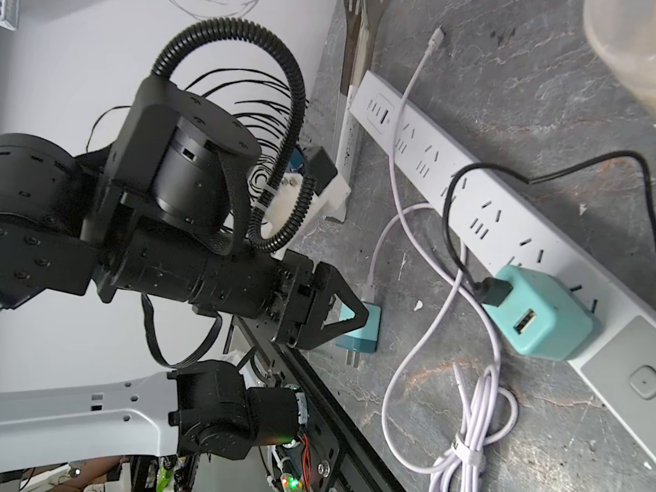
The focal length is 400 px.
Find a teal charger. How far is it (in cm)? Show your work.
Position in the image: (539, 318)
Edges: (497, 274), (575, 353)
Size in the image = √((575 − 497)² + (353 − 274)²) = 111 px
True size ≈ 5.7 cm
Depth = focal length × true size / size in the image = 400 × 5.7 / 111 = 20.5 cm
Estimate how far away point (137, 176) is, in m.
0.221
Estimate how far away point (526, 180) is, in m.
0.308
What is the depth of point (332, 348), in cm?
46.4
